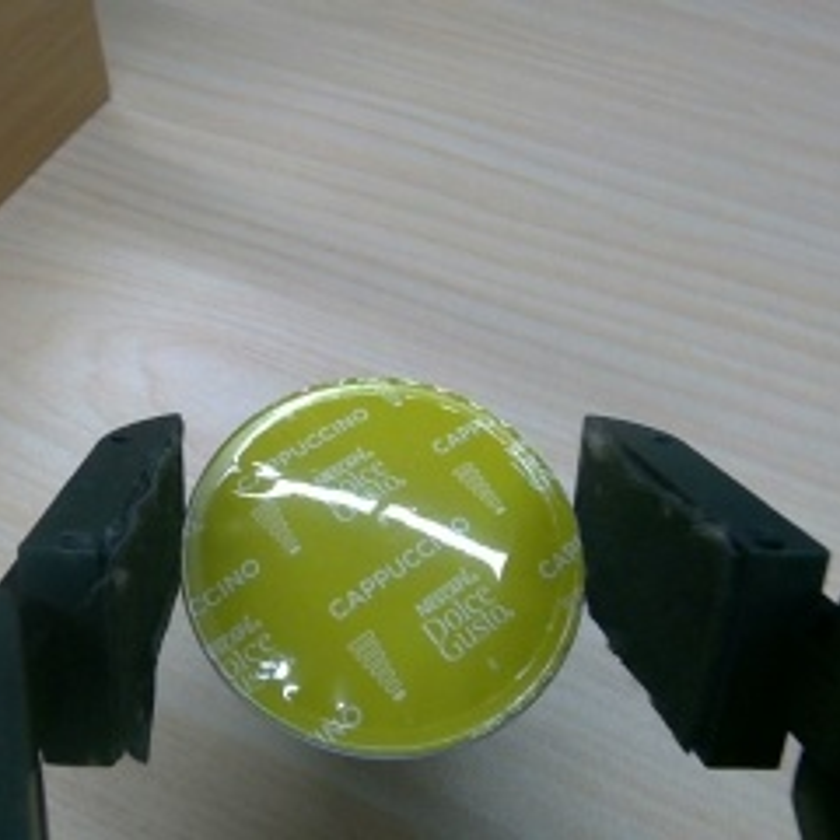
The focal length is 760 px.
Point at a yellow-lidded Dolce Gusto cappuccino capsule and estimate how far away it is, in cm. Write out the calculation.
Location: (383, 568)
Edges: (187, 567), (582, 567)
Size in the image = 582 − 187 = 395 px
True size ≈ 4.4 cm
Depth = focal length × true size ÷ size in the image = 760 × 4.4 ÷ 395 = 8.5 cm
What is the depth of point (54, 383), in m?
0.17
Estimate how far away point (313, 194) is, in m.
0.21
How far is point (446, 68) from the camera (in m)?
0.25
